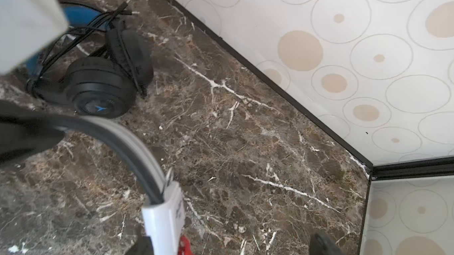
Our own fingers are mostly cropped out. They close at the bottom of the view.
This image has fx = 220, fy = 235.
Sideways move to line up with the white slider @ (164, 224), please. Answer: Left: 1.4 inches
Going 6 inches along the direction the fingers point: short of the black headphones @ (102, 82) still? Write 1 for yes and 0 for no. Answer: 1
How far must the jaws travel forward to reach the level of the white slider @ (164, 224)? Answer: About 0.9 inches
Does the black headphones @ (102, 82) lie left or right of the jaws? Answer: Left
